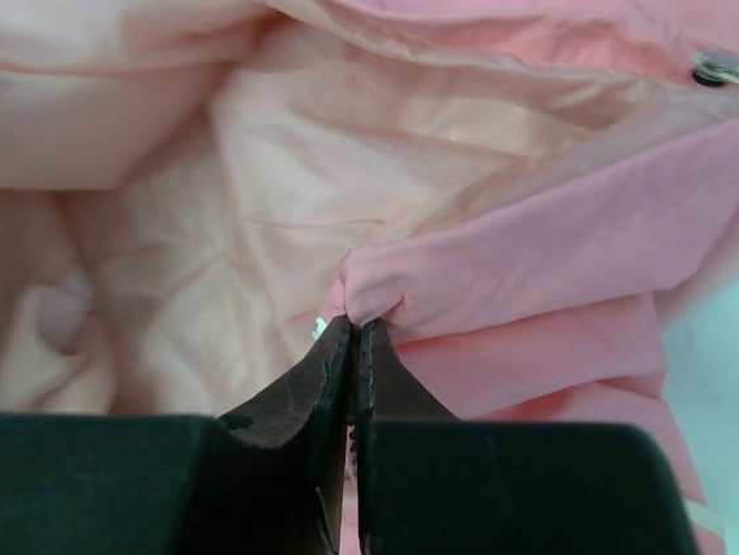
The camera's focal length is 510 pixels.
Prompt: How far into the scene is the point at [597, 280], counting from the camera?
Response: 176 millimetres.

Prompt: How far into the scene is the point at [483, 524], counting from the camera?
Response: 30 millimetres.

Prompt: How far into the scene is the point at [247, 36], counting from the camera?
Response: 262 millimetres.

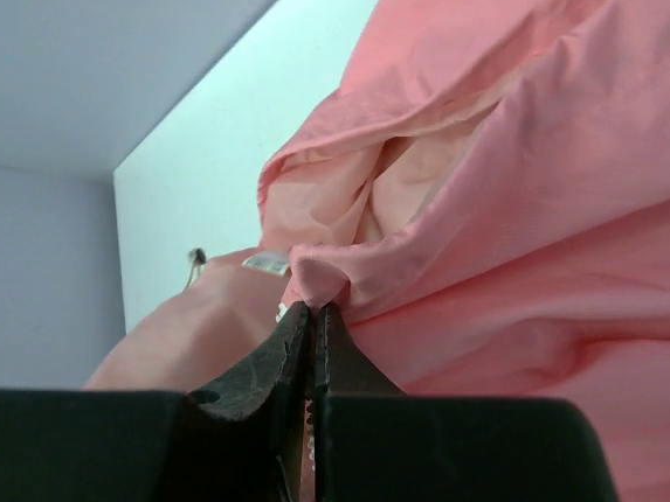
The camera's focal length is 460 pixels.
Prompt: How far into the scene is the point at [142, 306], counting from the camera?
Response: 653 millimetres.

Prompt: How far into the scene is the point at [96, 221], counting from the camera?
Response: 760 millimetres.

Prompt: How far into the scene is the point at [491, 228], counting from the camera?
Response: 179 millimetres.

